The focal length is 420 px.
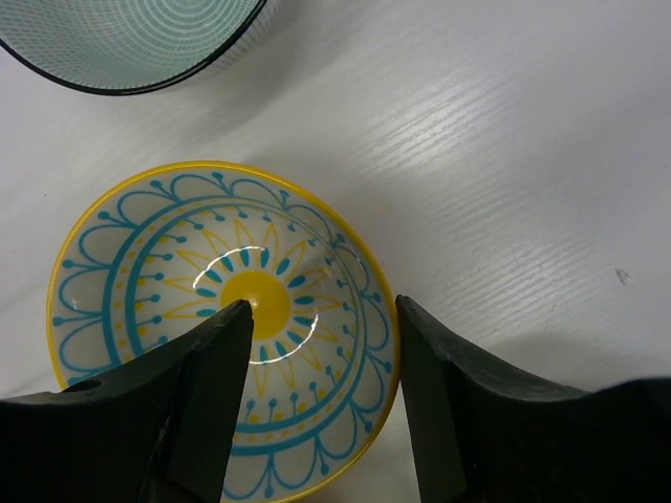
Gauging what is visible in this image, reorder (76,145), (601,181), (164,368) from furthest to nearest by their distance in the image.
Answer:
(76,145) → (601,181) → (164,368)

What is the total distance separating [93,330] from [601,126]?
208 mm

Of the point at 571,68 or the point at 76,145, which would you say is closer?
the point at 571,68

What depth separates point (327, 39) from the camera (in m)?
0.165

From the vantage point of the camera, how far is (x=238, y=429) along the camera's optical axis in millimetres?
170

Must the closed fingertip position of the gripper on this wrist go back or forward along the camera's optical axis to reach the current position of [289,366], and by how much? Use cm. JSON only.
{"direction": "forward", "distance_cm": 3.1}

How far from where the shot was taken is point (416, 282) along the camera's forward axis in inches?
6.92

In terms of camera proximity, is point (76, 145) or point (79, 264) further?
point (76, 145)

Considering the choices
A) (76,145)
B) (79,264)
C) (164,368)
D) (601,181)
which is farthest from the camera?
(76,145)

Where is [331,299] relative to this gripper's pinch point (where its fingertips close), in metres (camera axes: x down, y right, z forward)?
(-0.001, 0.003, 0.025)

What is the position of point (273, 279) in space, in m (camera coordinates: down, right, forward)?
(0.010, -0.027, 0.177)

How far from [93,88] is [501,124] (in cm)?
14.4

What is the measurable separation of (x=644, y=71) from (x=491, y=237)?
0.083 meters

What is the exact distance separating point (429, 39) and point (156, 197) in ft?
0.390

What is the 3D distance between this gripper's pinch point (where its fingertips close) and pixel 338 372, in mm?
33

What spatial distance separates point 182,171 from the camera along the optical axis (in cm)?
12.8

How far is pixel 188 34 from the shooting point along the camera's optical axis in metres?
0.169

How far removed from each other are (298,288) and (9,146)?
5.85 inches

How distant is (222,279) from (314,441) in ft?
0.248

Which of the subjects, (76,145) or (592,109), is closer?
(592,109)

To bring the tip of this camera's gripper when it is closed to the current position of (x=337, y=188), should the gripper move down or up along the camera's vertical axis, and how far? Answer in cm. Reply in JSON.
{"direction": "up", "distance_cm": 4.7}

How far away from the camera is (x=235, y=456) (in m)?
0.160

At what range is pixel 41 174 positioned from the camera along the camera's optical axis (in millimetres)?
188

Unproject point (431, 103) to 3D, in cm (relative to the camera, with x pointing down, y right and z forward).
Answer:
(-6.0, 3.7, 16.5)

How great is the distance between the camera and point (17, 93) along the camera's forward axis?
0.184 m

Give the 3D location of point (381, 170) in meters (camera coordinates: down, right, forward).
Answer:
(-0.035, 0.018, 0.171)

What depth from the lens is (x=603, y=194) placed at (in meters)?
0.163
